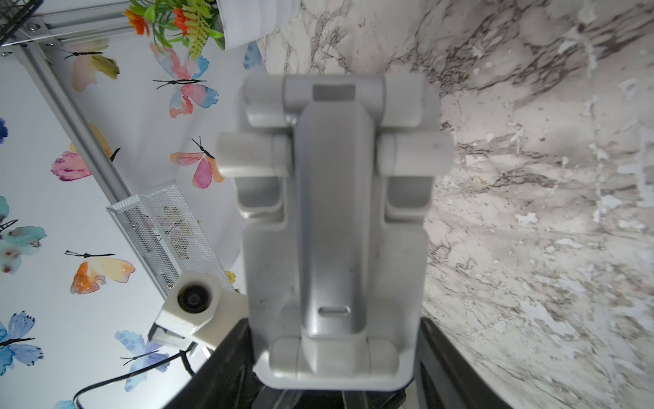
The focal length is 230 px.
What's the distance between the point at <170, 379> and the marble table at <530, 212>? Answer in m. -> 0.801 m.
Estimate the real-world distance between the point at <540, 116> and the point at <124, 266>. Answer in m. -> 0.736 m.
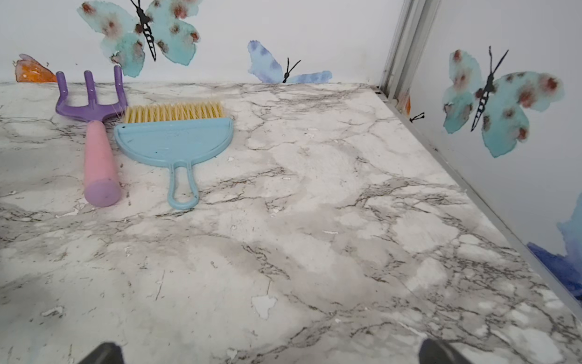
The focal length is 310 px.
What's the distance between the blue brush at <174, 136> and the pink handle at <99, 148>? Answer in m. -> 0.073 m.
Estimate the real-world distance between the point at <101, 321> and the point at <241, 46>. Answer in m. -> 0.376 m.
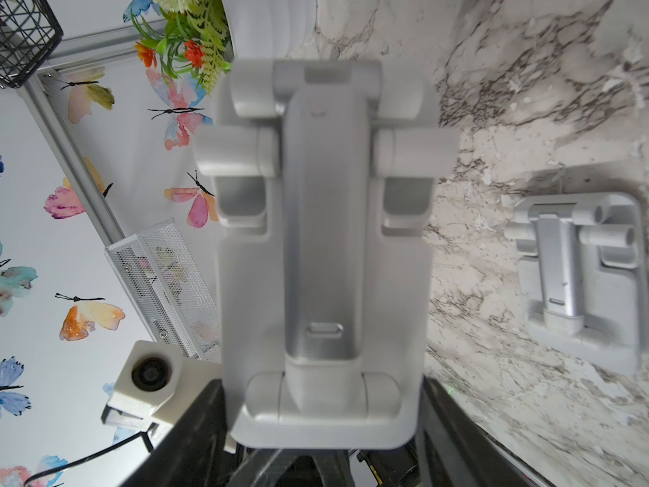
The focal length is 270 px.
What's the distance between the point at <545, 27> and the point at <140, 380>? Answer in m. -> 0.297 m.
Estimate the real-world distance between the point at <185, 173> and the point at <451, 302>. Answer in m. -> 0.558 m.
